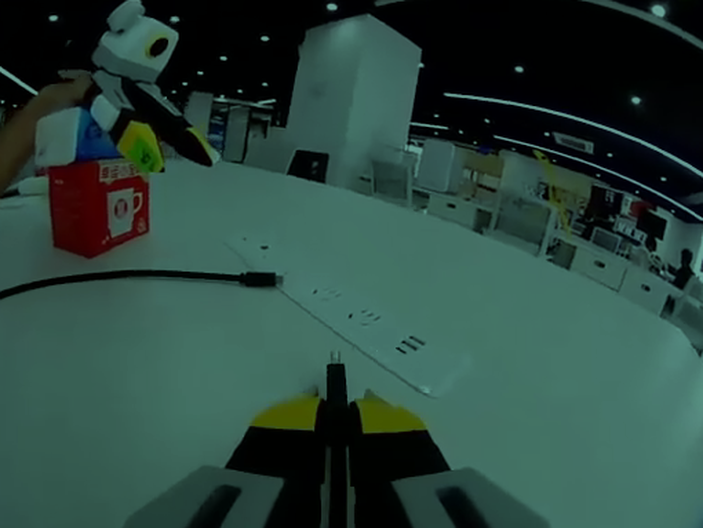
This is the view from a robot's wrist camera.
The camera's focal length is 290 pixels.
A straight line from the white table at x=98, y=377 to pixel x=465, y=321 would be 27 centimetres long.
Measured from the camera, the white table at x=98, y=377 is 10 centimetres away.
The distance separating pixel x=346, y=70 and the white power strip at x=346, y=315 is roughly 294 centimetres.
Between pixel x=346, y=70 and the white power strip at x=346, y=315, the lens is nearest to the white power strip at x=346, y=315.
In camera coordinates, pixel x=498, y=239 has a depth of 182 centimetres.
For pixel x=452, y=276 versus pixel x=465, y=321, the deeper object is pixel x=452, y=276.
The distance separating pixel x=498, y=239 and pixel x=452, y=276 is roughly 172 centimetres.
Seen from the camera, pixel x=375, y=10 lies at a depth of 232 centimetres.
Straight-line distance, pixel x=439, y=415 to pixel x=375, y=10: 364 centimetres.
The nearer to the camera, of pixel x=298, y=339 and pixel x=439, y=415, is pixel x=439, y=415.
